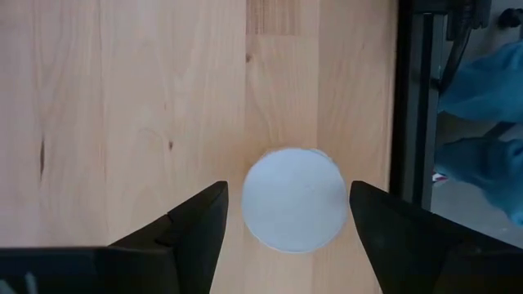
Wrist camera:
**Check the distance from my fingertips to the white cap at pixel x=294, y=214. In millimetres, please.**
8mm

